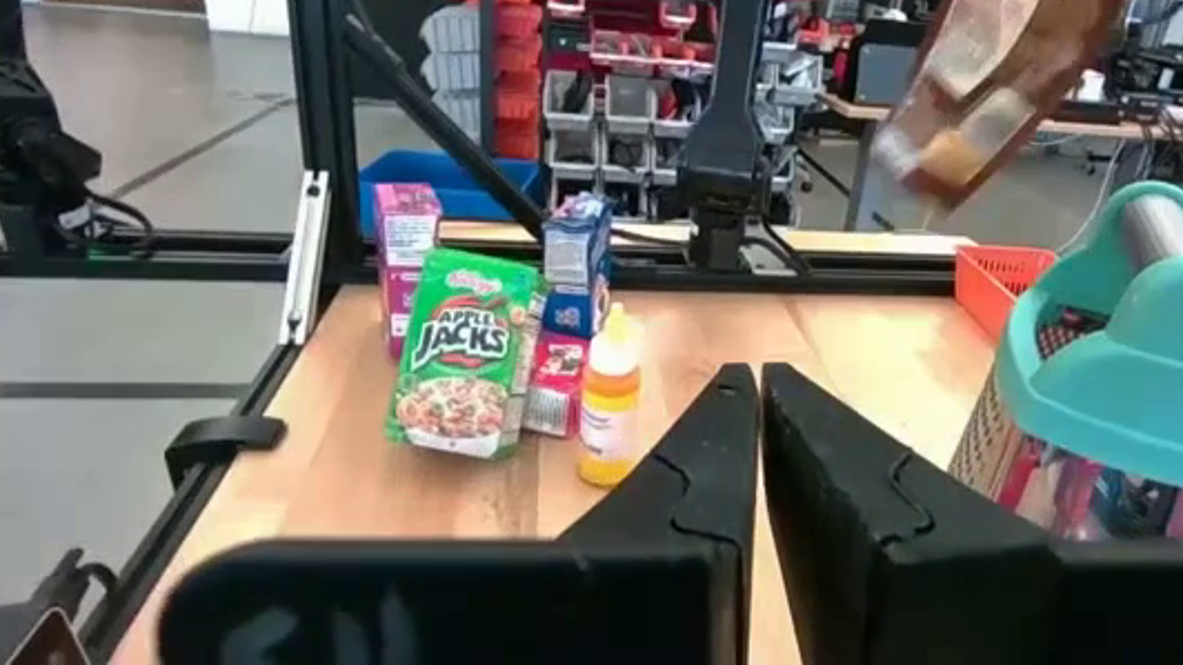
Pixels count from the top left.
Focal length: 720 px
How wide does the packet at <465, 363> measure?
roughly 7.7 cm
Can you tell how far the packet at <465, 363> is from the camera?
roughly 43.8 cm
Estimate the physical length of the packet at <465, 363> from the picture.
roughly 11.8 cm
